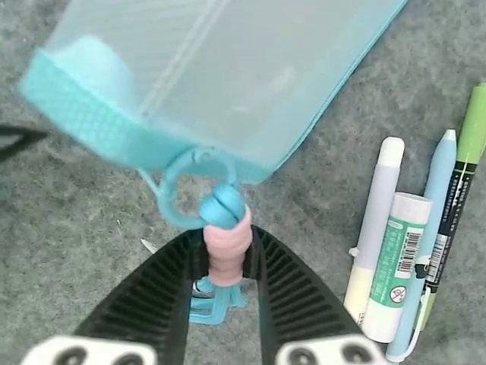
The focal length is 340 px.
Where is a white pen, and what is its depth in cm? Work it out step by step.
Position in the image: (377, 220)
Opposite edges: (361, 226), (384, 232)
Size in the image = sqrt((384 - 361)**2 + (232 - 226)**2) = 24 px
Real size ~ 1.2 cm
Distance from the camera = focal length * real size / size in the image = 340 * 1.2 / 24 = 17.0 cm
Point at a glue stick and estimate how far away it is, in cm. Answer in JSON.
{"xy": [398, 258], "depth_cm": 18.0}
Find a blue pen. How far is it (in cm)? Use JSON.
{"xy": [437, 206], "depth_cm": 18.5}
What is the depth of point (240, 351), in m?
0.202
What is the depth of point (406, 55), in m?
0.177
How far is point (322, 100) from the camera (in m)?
0.176
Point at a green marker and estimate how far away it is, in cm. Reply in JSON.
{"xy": [468, 152], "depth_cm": 18.3}
